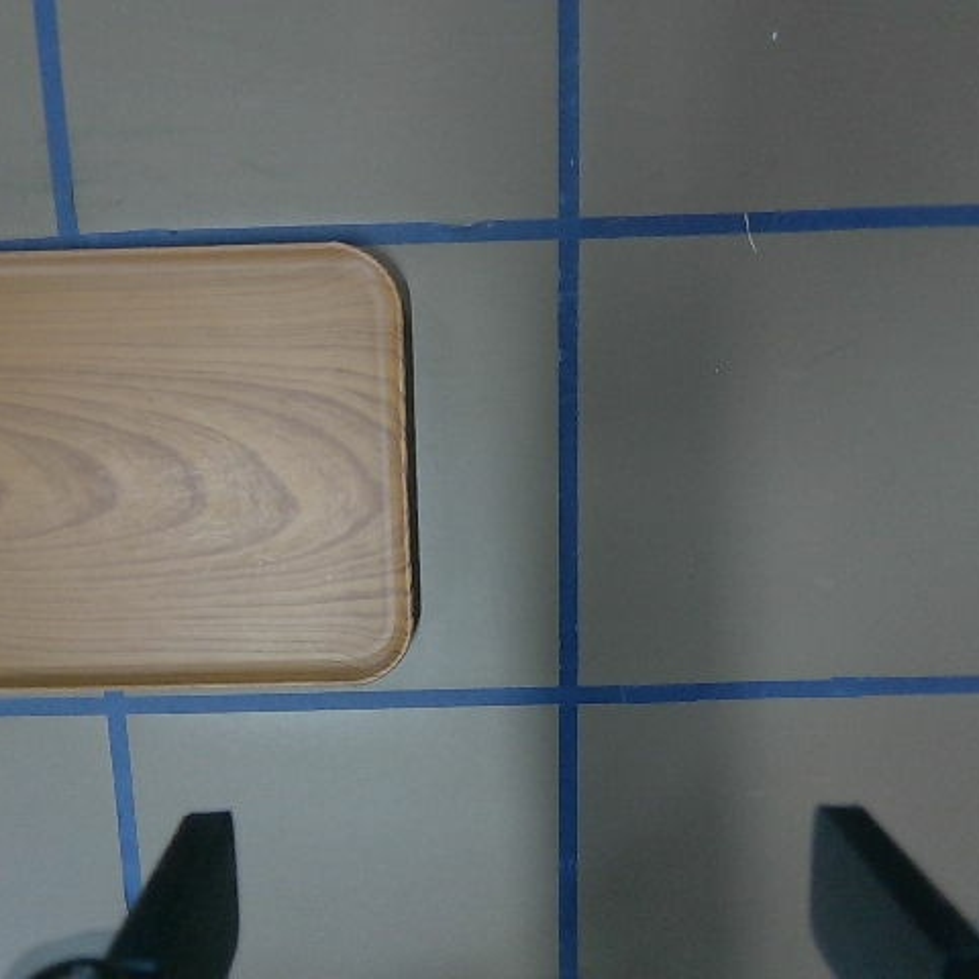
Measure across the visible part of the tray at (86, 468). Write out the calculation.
Physical size ≈ 22.7 cm
Opposite edges: (94, 250), (105, 687)
Apparent size = √((105 − 94)² + (687 − 250)²) = 437 px
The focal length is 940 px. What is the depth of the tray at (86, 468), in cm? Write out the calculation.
Distance from the camera = focal length × physical size / apparent size = 940 × 22.7 / 437 = 48.8 cm
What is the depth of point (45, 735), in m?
0.510
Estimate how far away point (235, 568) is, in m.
0.489
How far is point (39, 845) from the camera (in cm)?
52.4
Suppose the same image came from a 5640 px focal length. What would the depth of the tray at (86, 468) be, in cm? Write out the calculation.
Distance from the camera = focal length × physical size / apparent size = 5640 × 22.7 / 437 = 293.0 cm
